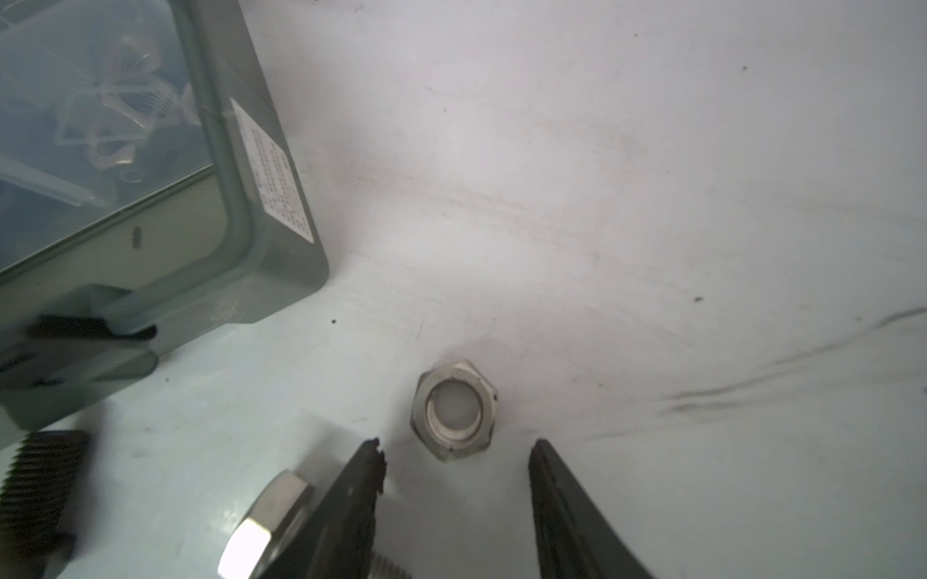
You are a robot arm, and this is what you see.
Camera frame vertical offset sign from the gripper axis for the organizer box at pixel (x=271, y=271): up
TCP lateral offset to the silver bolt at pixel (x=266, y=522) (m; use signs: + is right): -0.05
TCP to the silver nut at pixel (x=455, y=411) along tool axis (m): 0.01
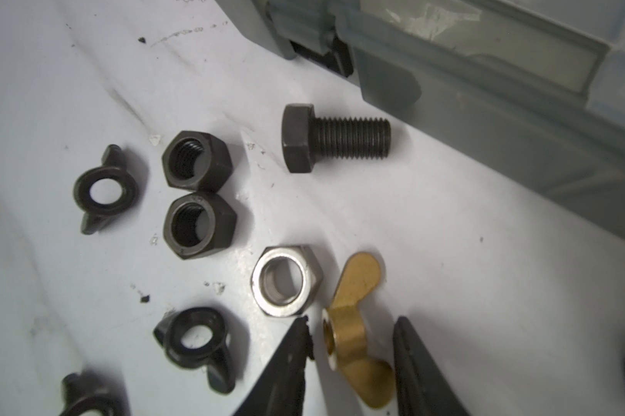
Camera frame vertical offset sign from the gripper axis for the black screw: up
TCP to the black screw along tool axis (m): 0.03
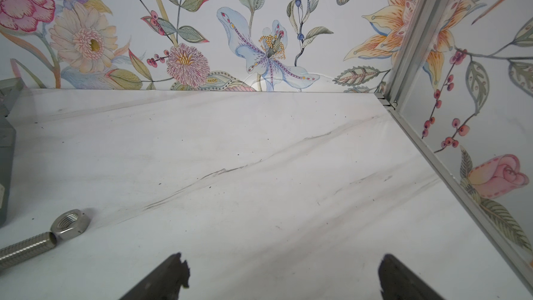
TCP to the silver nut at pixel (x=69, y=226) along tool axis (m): 0.08
